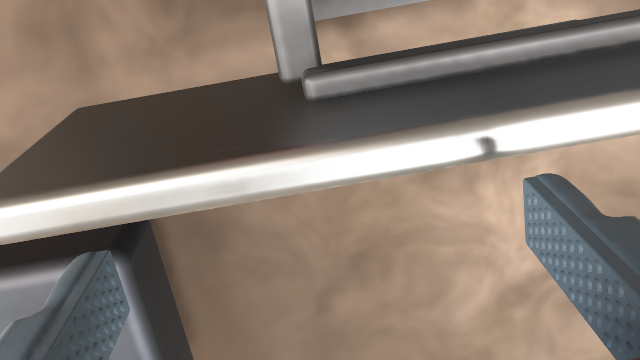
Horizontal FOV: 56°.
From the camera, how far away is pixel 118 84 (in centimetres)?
34.3

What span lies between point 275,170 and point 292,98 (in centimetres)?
6.0

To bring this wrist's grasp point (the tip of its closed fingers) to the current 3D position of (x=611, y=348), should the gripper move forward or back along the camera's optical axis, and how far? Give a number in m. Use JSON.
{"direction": "back", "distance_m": 0.043}

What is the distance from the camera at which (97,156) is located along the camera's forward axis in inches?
7.88

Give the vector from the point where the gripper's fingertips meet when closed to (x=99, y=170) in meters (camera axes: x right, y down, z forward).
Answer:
(-0.069, -0.021, 0.023)

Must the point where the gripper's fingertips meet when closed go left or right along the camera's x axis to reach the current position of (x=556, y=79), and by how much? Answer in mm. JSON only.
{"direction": "right", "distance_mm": 76}

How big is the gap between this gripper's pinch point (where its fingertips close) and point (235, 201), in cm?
3.2

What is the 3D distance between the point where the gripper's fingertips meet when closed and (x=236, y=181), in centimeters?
3.2

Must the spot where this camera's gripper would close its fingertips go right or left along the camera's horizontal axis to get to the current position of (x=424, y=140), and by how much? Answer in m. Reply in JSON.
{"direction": "right", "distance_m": 0.030}

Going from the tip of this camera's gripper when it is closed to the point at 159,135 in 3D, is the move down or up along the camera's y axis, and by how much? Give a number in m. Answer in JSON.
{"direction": "up", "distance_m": 0.034}

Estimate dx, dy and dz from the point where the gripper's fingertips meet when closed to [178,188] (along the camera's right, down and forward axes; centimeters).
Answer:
(-4.2, -1.5, 1.2)

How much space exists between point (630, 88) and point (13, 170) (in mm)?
197

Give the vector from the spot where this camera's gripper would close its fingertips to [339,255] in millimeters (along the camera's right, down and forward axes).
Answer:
(13, 32, 229)

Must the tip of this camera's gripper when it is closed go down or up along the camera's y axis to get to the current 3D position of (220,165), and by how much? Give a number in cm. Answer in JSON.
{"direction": "up", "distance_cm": 2.2}

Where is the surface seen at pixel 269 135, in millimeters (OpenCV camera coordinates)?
(-16, -14, 190)

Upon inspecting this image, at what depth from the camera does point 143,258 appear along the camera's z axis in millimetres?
312

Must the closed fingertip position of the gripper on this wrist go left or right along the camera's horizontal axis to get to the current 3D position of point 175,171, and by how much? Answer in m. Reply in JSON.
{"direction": "left", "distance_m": 0.043}

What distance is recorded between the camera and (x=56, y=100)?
0.345m

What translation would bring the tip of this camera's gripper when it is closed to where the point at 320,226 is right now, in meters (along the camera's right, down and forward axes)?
(0.000, 0.012, 0.220)
